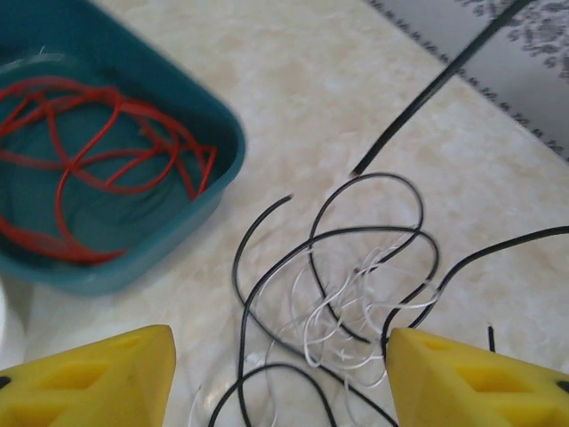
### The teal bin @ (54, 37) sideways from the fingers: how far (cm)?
left by 19.4 cm

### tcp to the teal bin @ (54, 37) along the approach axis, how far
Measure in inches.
10.3 in

